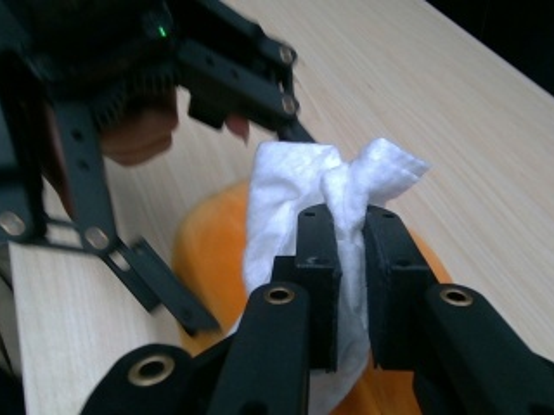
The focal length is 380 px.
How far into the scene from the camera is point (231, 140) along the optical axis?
326 millimetres

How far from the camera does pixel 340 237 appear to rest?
0.312ft

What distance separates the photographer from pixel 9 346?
0.288 meters

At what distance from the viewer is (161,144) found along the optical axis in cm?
19.5

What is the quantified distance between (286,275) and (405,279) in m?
0.024

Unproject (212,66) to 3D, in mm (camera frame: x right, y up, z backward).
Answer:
(-24, 52, -141)

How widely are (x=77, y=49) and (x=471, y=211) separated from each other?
0.302m

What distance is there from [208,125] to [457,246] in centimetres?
21.4

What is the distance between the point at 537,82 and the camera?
4.366 feet

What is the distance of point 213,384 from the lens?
0.207 feet

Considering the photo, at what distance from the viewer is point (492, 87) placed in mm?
454

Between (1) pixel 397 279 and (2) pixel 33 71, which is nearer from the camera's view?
(1) pixel 397 279

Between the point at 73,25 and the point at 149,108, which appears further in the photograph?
the point at 149,108

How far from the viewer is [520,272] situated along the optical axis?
27.7cm

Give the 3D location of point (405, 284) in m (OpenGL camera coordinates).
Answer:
(0.025, -0.015, -0.070)

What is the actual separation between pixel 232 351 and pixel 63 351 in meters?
0.191

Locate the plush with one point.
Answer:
[208,241]

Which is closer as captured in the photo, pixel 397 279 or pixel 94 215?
pixel 397 279
